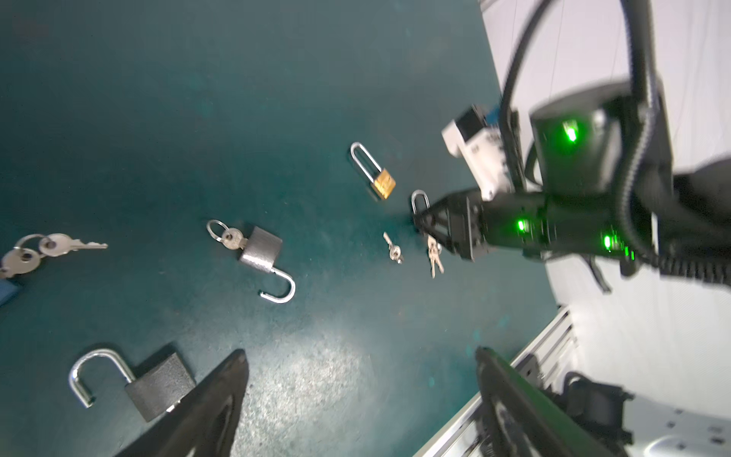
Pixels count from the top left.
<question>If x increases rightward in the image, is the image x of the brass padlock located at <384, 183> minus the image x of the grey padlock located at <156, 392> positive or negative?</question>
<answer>positive</answer>
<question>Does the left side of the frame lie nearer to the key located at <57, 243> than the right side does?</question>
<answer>yes</answer>
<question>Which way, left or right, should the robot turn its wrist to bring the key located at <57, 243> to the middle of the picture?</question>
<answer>left</answer>
